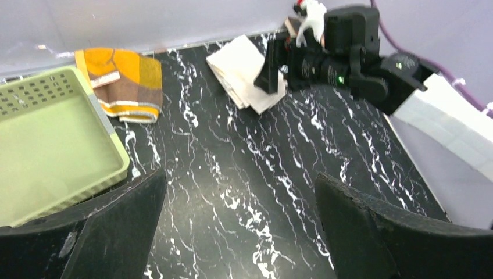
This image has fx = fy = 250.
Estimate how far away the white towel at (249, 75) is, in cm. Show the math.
Actual size ~ 18.3 cm
Edges: (226, 44), (271, 106)
Apparent size = sqrt((271 - 226)**2 + (106 - 44)**2) = 77 px
Distance from the camera = focal length * actual size / apparent size = 250 * 18.3 / 77 = 59.4 cm
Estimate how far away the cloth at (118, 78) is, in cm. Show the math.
Actual size ~ 13.5 cm
Edges: (116, 116), (120, 49)
Apparent size = sqrt((120 - 116)**2 + (116 - 49)**2) = 67 px
Distance from the camera = focal length * actual size / apparent size = 250 * 13.5 / 67 = 50.4 cm
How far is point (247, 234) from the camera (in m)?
0.495
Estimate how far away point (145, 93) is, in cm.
50.1
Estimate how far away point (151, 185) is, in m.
0.126
